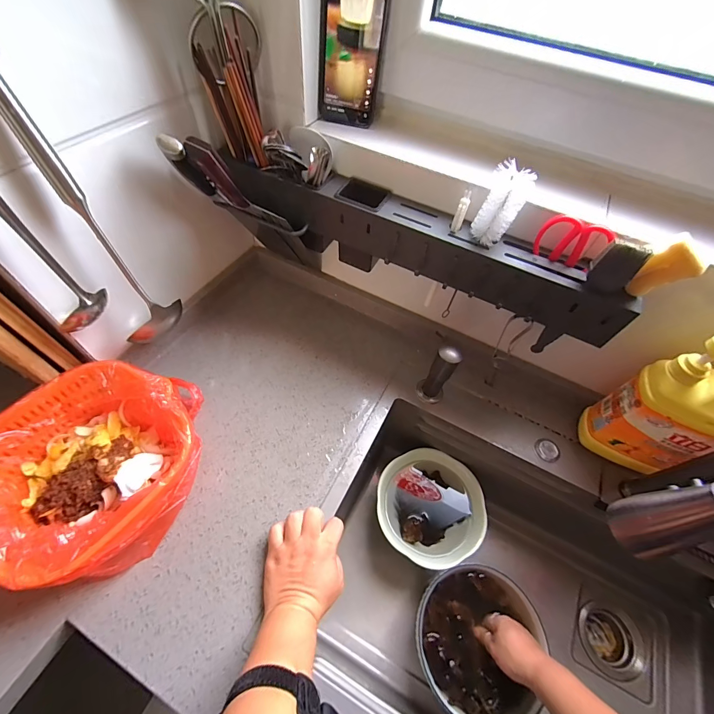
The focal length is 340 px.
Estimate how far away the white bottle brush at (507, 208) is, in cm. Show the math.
Edge pixels: (516, 160), (475, 242)
Physical size across the line of sight ≈ 10.7 cm
Size in the image = √((516 − 475)² + (242 − 160)²) = 92 px
Depth = focal length × physical size ÷ size in the image = 340 × 10.7 ÷ 92 = 39.5 cm
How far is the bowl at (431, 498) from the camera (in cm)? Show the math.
Edge pixels: (431, 448), (431, 570)
Physical size across the line of sight ≈ 22.2 cm
Size in the image = 570 − 448 = 122 px
Depth = focal length × physical size ÷ size in the image = 340 × 22.2 ÷ 122 = 61.9 cm
